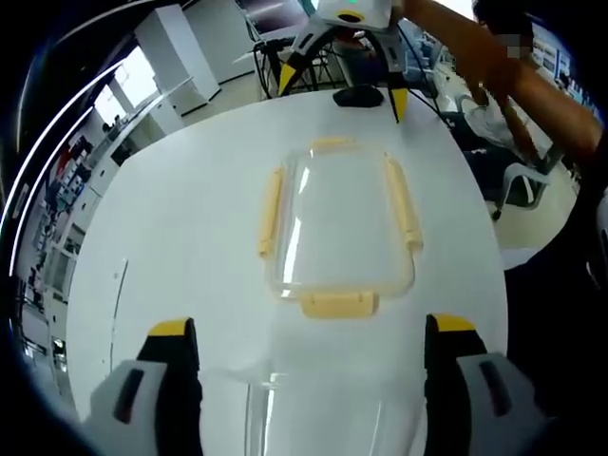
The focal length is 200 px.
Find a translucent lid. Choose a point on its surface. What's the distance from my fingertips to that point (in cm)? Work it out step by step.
Where the fingertips would meet: pixel (305, 304), depth ≈ 12.4 cm
Translucent lid: pixel (338, 232), depth ≈ 20.3 cm
Ahead = object depth - fingertip depth = 20.3 - 12.4 = 7.9 cm
Right of the fingertips ≈ 3.3 cm
Down from the fingertips ≈ -4.5 cm
Distance = √(ahead² + right² + down²) = √(7.9² + 3.3² + (-4.5)²) = 9.7 cm
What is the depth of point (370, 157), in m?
0.247
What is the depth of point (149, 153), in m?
0.512
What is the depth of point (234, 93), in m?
2.814
